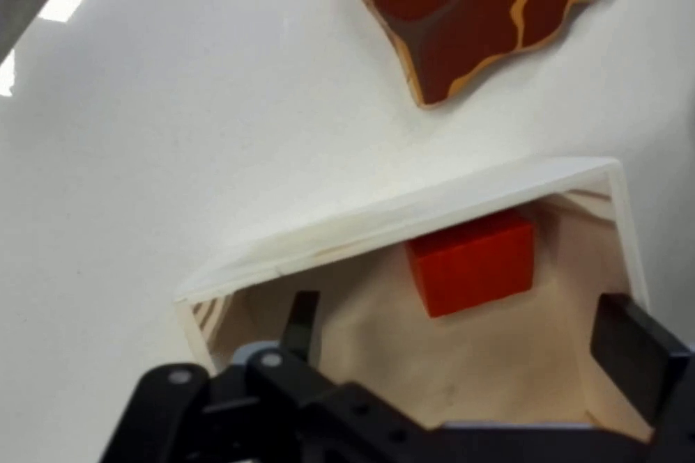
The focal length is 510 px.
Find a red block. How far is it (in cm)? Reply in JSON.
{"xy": [477, 267], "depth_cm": 17.7}
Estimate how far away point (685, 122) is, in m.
0.20
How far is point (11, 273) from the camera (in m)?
0.20
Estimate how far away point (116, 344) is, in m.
0.21
